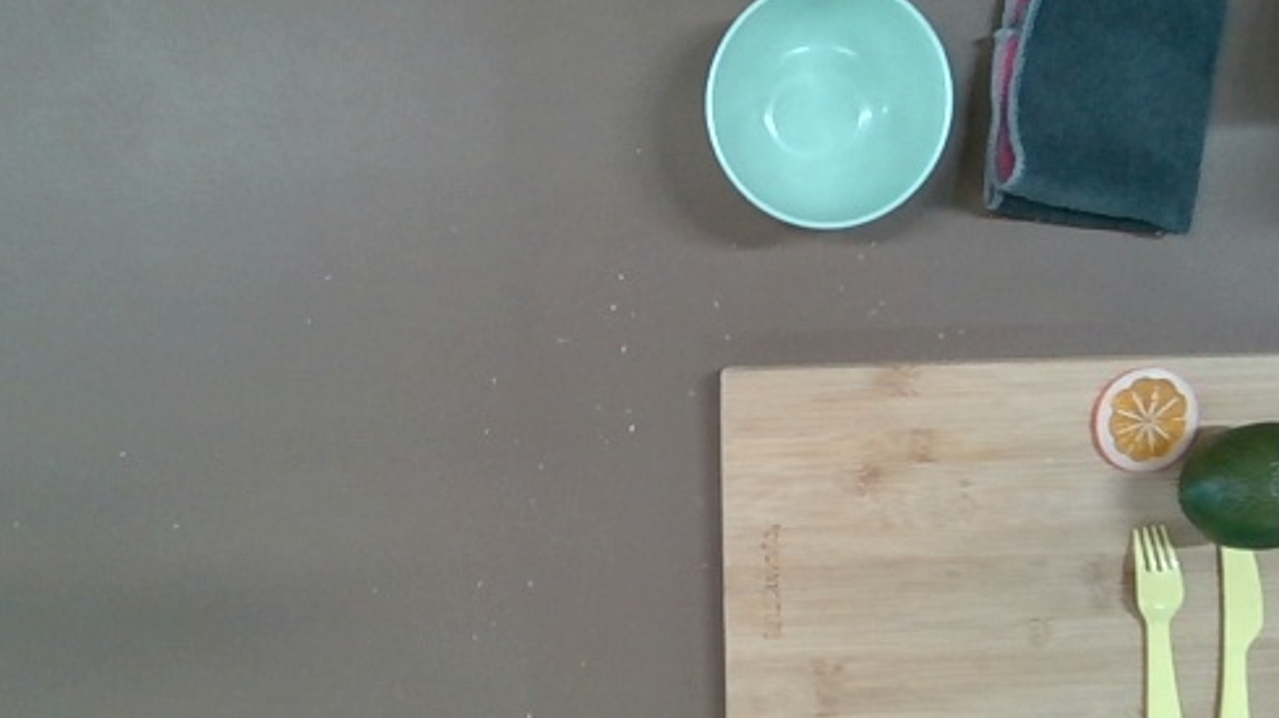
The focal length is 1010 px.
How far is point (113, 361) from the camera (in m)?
0.561
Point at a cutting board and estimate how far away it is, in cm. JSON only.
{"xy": [927, 520], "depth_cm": 56.1}
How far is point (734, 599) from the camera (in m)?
0.570
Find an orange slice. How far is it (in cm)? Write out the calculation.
Position in the image: (1147, 408)
Edge pixels: (1094, 420), (1196, 420)
Size in the image = 1196 - 1094 = 102 px
Real size ~ 5.5 cm
Distance from the camera = focal length * real size / size in the image = 1010 * 5.5 / 102 = 54.5 cm
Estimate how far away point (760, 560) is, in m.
0.565
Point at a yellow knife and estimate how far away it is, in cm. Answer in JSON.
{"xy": [1241, 578], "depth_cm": 56.5}
